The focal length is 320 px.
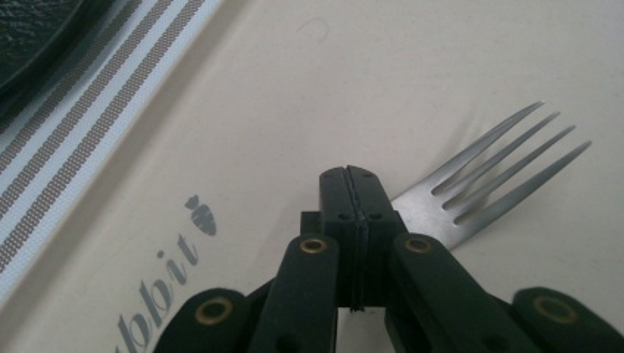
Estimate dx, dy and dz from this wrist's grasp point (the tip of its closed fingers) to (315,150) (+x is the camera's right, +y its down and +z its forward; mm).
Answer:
(-9, -16, 11)

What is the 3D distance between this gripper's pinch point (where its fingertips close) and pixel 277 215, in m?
0.025

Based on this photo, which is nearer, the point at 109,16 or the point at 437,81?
the point at 437,81

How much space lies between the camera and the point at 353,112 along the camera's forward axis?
126 millimetres

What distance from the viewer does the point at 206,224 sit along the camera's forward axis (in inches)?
4.81

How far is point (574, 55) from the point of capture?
115 mm

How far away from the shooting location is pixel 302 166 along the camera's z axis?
122mm

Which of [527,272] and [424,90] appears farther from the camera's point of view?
[424,90]

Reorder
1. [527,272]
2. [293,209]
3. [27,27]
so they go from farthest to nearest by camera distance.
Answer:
1. [27,27]
2. [293,209]
3. [527,272]

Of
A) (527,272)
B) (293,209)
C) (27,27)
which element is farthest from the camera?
(27,27)

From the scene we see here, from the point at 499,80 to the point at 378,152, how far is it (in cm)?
5.3

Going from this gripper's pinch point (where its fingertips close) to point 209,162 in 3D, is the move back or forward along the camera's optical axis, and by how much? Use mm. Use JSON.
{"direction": "forward", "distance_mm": 20}

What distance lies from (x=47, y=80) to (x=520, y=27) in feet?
0.800

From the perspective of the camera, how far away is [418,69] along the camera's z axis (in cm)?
12.7

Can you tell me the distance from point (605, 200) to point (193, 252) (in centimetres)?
13.6

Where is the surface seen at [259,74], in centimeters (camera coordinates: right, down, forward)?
(-2.4, -4.6, 14.5)

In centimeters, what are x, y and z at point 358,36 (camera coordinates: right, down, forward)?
(2.1, -6.2, 14.1)

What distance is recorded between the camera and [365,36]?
0.460ft

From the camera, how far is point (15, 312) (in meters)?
0.119

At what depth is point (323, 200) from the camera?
0.272 ft

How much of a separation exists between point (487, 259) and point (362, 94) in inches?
2.92

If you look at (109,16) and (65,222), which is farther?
(109,16)

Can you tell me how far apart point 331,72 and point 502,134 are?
0.230ft

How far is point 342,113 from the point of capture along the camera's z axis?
127 millimetres

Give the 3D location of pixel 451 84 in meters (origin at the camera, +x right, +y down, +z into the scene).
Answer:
(0.054, -0.035, 0.122)

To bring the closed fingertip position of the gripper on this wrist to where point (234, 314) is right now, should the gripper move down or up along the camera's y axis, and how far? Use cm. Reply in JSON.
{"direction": "down", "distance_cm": 1.7}

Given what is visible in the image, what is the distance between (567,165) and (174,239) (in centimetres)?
13.9
